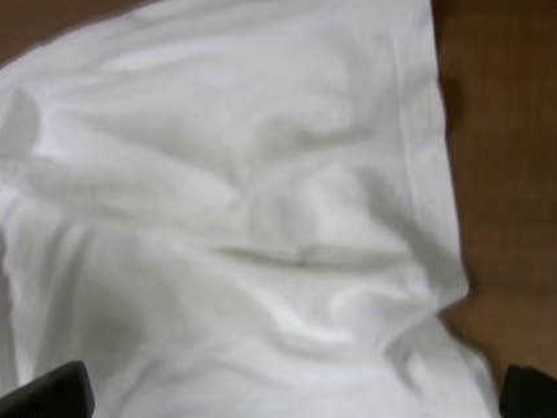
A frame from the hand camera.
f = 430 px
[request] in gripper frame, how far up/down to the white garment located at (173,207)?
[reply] Move 50 millimeters down.
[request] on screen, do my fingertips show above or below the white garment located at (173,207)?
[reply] The fingertips appear below the white garment located at (173,207) in the picture.
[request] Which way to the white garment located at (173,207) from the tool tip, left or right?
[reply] Confirmed: left.
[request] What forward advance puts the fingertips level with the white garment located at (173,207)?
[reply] That'd be 228 millimeters.
